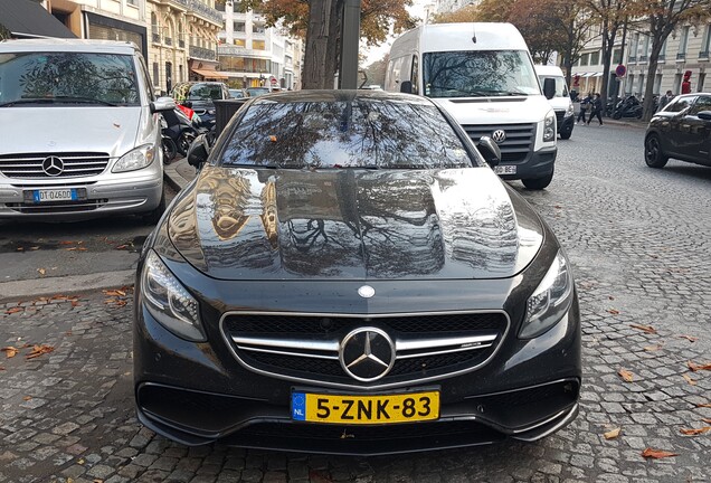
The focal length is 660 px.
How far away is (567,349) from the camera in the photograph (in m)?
2.62

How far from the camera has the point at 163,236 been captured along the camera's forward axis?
2969mm

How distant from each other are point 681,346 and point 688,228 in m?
4.06

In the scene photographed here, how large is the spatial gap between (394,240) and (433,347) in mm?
520

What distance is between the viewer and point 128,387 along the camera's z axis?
3.44 metres

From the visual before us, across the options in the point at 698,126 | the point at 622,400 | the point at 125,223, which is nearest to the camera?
the point at 622,400

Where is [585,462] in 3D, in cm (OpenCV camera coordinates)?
(98, 94, 280)

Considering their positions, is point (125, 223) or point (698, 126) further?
point (698, 126)

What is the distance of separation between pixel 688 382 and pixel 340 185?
2.21 meters

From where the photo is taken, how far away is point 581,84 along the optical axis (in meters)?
69.7

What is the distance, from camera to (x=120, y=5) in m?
36.9

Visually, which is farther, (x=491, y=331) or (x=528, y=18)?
(x=528, y=18)

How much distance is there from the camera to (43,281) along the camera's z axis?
5.15m

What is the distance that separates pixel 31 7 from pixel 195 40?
38.7 metres

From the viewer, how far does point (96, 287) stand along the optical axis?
16.5ft

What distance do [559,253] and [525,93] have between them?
297 inches

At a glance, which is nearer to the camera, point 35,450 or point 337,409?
point 337,409

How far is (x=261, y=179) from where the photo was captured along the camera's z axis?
3.56m

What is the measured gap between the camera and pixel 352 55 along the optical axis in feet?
29.6

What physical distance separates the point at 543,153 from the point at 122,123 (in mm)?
5725

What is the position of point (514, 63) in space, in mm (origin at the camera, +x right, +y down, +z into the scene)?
(2503, -2802, 10312)

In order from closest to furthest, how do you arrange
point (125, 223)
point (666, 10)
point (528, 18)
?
point (125, 223)
point (666, 10)
point (528, 18)

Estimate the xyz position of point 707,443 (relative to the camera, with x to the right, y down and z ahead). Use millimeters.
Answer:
(1597, 916, 2980)
